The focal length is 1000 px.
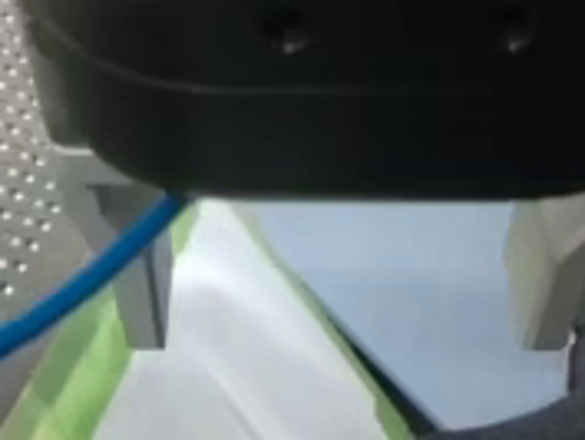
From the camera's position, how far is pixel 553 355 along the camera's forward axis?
1.075 metres

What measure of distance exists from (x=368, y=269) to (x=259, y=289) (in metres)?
0.207

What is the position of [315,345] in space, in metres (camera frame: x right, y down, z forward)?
(0.018, 0.095, 0.757)

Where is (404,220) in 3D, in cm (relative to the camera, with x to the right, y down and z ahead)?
(10.8, 0.0, 97.2)

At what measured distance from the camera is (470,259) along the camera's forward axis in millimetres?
1033

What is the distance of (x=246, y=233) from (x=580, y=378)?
1.724 feet

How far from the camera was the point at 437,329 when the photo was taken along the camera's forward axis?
3.052ft

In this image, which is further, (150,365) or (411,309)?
(411,309)

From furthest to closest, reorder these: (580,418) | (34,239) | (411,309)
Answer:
(411,309), (580,418), (34,239)

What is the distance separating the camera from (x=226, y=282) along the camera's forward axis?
0.659 m

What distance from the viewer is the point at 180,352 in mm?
557

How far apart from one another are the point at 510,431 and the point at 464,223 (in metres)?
0.310

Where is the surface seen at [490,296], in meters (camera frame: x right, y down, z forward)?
(0.203, 0.078, 1.029)

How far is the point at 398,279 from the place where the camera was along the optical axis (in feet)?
3.021

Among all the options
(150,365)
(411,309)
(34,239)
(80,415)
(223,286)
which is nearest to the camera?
(80,415)

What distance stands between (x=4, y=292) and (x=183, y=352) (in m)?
0.149

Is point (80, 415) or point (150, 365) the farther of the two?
point (150, 365)

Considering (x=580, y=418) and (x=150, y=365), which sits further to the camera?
(x=580, y=418)

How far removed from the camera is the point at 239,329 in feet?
2.117

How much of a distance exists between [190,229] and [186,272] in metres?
0.038

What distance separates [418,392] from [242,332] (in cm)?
27.3

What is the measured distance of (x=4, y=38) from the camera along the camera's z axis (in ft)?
1.806

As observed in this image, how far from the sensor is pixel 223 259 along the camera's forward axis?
2.194ft
